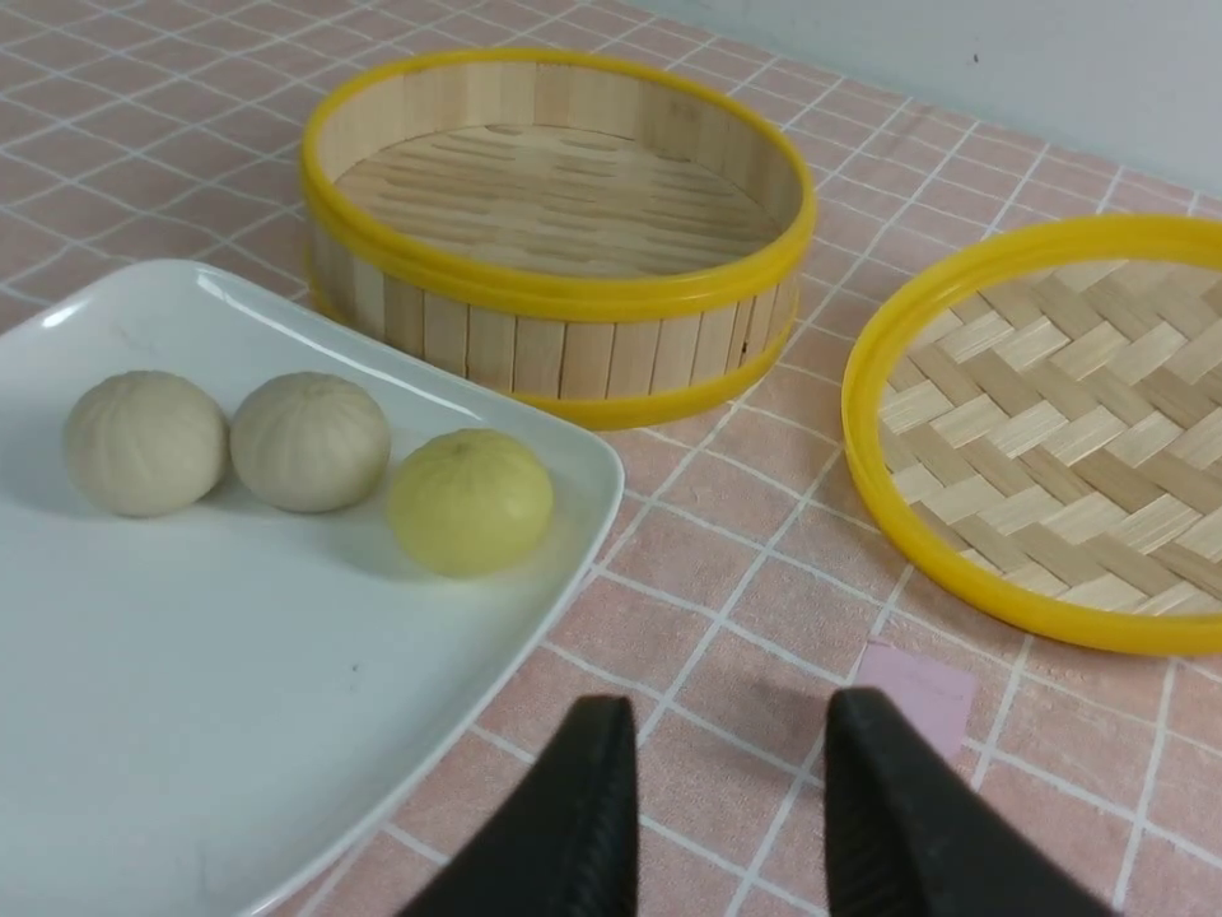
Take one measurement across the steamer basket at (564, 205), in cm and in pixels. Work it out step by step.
Physical size ≈ 22.5 cm
Edges: (307, 131), (795, 312)
Size in the image = √((795 - 307)² + (312 - 131)²) = 520 px
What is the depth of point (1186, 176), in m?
0.739
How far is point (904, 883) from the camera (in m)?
0.085
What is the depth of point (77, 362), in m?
0.442
